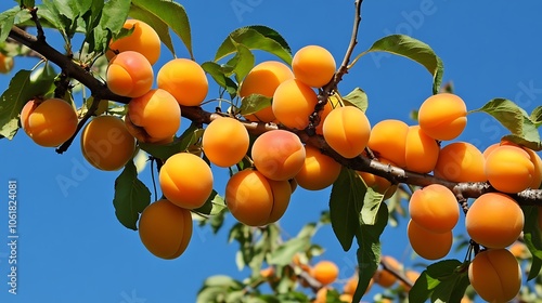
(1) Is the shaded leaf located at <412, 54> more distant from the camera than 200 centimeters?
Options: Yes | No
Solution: No
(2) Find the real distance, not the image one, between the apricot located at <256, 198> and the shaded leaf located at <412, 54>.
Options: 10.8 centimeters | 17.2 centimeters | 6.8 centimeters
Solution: 17.2 centimeters
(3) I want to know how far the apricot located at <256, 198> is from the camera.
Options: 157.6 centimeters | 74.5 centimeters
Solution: 74.5 centimeters
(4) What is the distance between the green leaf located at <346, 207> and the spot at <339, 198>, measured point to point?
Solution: 0.9 centimeters
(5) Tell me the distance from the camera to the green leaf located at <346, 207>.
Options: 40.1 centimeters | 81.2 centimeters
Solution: 81.2 centimeters
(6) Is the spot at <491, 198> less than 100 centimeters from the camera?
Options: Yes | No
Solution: Yes
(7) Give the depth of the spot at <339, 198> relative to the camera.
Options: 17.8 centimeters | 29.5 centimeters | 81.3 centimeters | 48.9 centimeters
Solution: 81.3 centimeters
